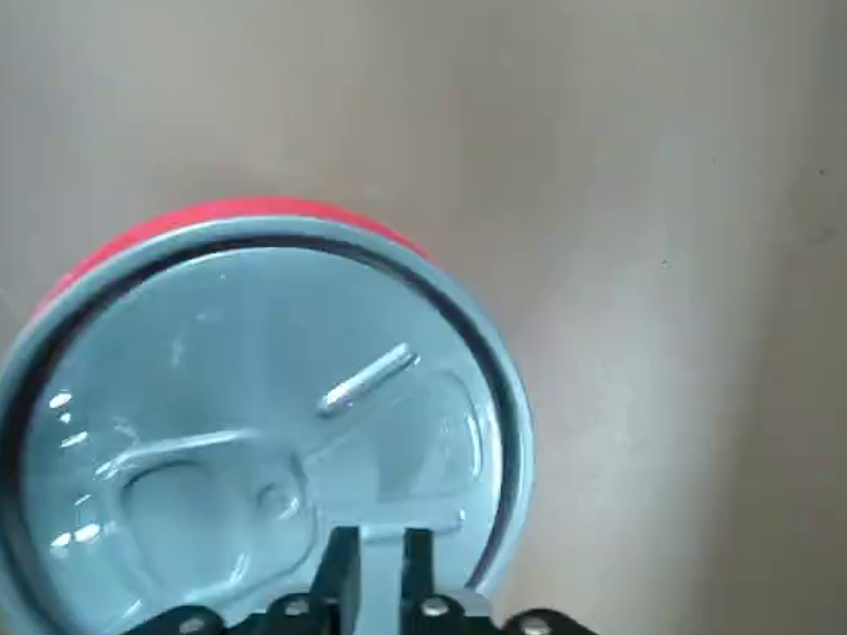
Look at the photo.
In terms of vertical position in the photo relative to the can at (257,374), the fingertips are further down.
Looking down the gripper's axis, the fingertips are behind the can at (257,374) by 2.0 centimetres.
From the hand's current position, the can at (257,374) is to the left.
